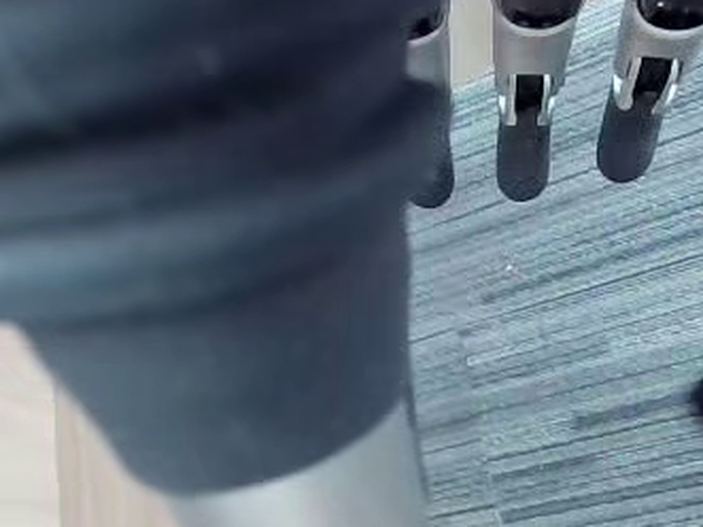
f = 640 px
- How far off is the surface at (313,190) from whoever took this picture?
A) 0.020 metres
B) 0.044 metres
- B)
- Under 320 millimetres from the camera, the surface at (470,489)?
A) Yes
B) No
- B)
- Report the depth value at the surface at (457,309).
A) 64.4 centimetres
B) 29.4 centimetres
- A)
